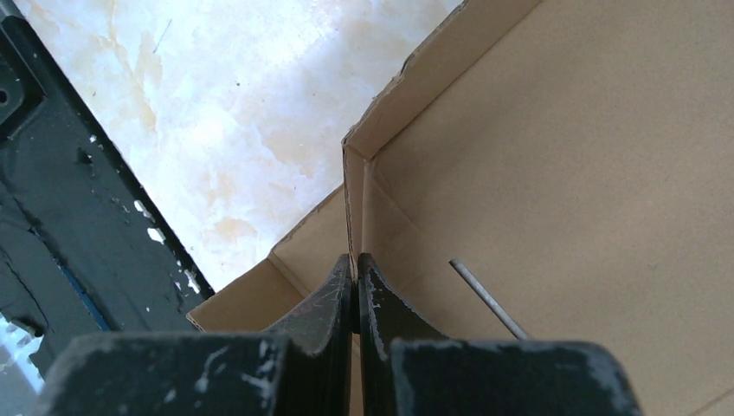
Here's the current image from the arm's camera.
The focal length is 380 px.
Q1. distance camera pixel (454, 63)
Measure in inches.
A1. ~6.4 inches

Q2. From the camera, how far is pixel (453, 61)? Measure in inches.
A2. ~6.4 inches

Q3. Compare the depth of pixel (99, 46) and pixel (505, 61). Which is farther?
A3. Pixel (99, 46)

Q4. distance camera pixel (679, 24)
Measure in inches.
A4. ~5.9 inches

